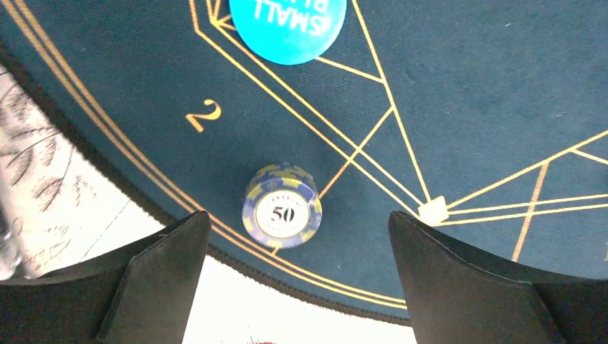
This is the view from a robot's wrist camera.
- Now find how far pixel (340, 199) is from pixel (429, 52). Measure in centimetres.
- 9 cm
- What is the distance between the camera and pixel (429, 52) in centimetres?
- 15 cm
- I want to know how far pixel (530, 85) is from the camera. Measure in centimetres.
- 16 cm
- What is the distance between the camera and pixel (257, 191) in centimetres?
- 15 cm
